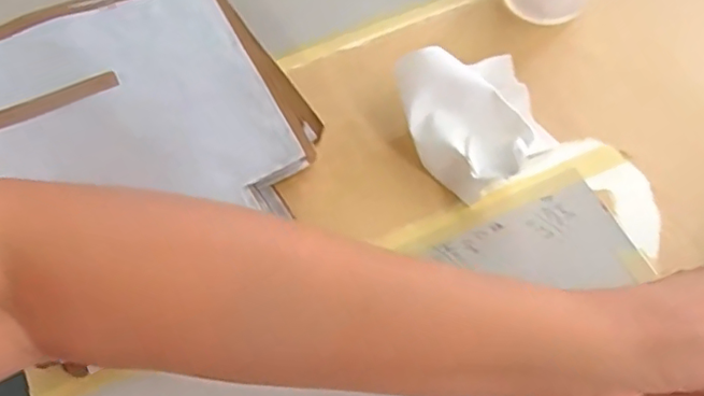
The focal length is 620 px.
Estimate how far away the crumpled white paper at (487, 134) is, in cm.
40.7
